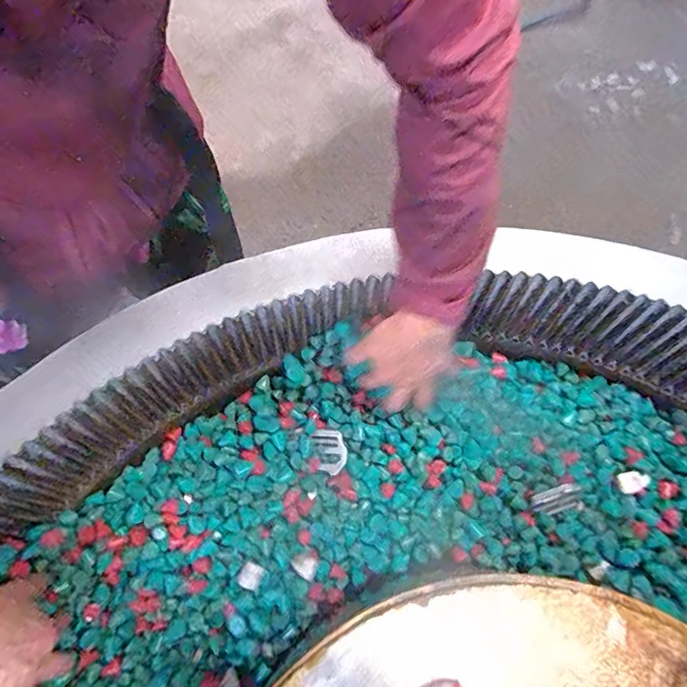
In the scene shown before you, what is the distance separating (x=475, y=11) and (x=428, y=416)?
0.391 metres

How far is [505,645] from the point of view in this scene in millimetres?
317

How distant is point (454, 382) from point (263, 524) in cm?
26.4

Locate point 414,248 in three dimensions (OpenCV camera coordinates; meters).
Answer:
(0.055, -0.074, 0.374)

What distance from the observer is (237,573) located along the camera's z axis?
19.43 inches

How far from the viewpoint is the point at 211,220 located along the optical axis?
0.568m

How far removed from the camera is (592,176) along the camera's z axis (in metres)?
1.781

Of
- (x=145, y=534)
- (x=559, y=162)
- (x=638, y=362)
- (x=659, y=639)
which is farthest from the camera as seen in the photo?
(x=559, y=162)

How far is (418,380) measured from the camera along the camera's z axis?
483 mm

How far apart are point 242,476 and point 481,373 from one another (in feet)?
0.967

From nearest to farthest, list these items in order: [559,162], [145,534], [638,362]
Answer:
[145,534] < [638,362] < [559,162]

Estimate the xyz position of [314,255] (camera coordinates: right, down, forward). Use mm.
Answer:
(-29, -86, 472)

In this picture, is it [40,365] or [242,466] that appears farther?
[242,466]

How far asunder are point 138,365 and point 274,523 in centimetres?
22.7

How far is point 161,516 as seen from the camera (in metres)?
0.492

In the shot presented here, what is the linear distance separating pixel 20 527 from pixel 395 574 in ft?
1.234

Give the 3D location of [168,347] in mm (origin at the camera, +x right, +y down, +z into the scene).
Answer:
(-156, 3, 429)

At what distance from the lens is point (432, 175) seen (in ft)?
1.053

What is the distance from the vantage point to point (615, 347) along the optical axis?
533mm

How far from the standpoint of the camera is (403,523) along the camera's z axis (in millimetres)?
536

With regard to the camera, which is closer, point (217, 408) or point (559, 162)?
point (217, 408)

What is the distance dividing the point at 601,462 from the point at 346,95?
168.1cm

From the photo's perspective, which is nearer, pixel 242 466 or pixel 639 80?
pixel 242 466
